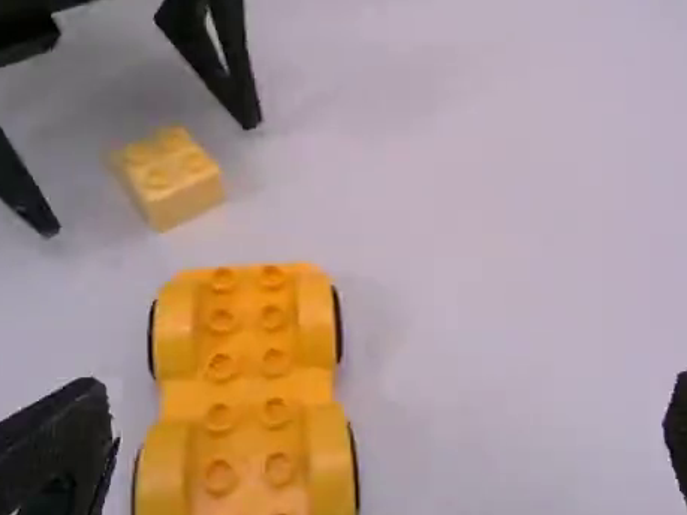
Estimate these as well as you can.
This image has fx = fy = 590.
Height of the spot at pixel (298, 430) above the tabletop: 2.1 centimetres
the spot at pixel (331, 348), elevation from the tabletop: 2.3 centimetres
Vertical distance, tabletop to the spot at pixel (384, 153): 0.0 centimetres
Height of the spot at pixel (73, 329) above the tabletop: 0.0 centimetres
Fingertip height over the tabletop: 10.4 centimetres
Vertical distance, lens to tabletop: 19.7 centimetres
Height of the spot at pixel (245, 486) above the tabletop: 2.2 centimetres
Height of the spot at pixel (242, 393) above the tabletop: 2.1 centimetres
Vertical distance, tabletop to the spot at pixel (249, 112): 1.8 centimetres
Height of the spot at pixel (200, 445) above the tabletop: 2.2 centimetres
